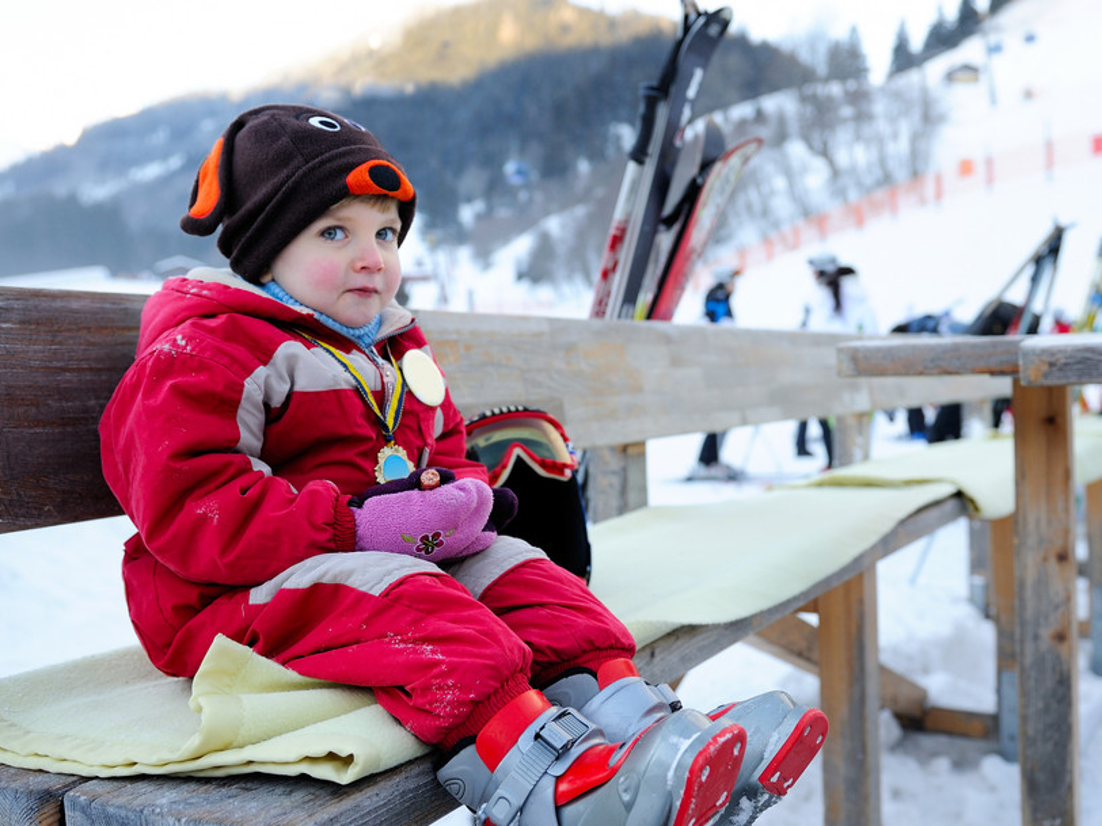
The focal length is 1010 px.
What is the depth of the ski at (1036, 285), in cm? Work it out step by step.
Opposite edges: (1058, 223), (1024, 334)
Real size: about 40.6 cm
Apparent size = sqrt((1058 - 1024)^2 + (334 - 223)^2) = 116 px
Distance = focal length * real size / apparent size = 1010 * 40.6 / 116 = 353.5 cm
